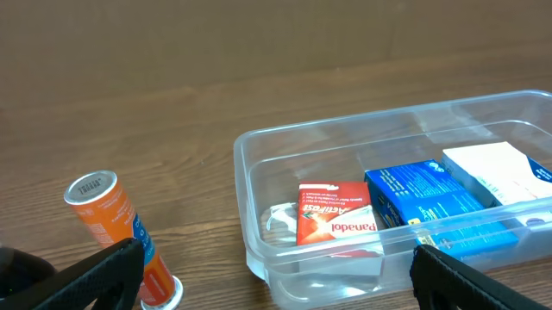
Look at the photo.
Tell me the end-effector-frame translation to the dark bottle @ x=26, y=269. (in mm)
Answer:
172 mm left; 82 mm down; 65 mm forward.
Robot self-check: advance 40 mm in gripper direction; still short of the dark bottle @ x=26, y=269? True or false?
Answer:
True.
